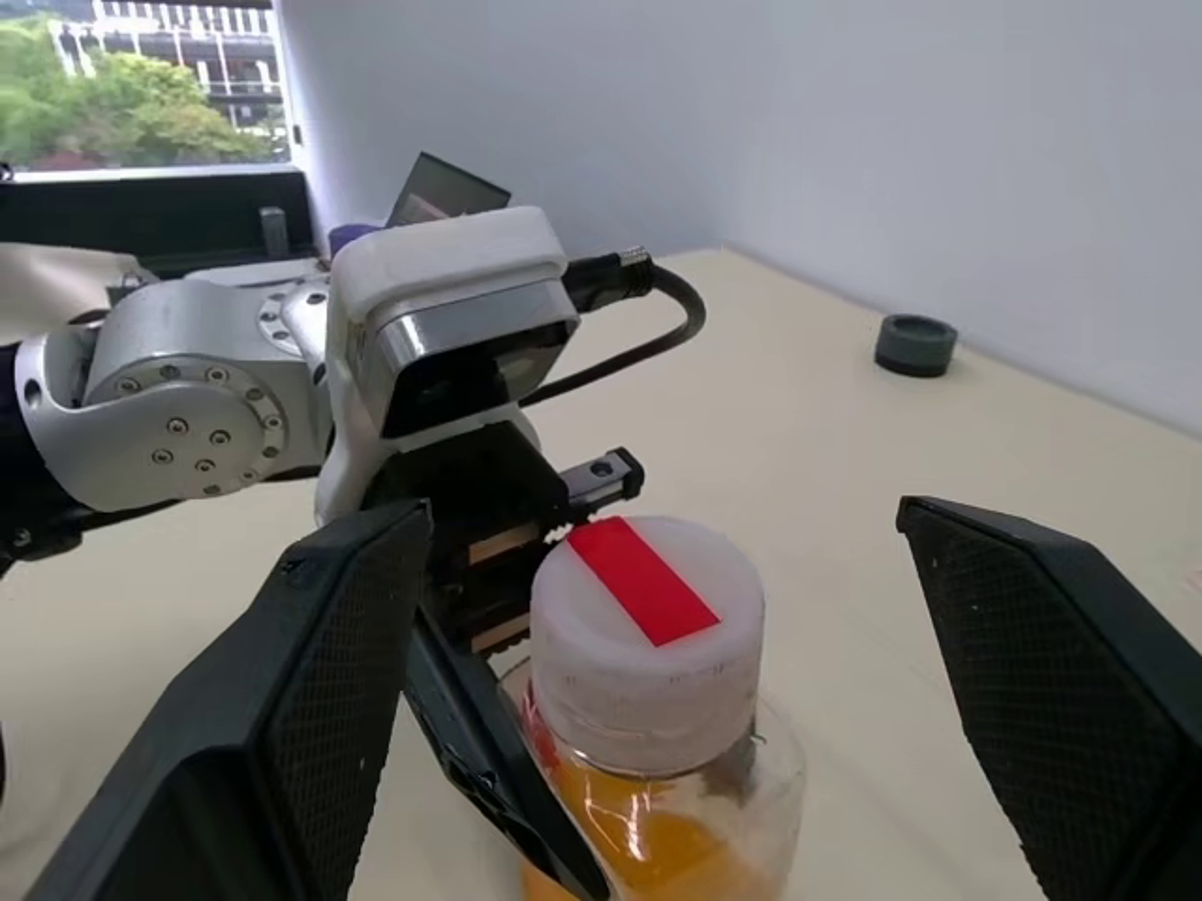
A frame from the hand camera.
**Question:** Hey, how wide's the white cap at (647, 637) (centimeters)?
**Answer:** ~3.7 cm.

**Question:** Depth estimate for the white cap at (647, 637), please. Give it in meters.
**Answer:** ~0.115 m.

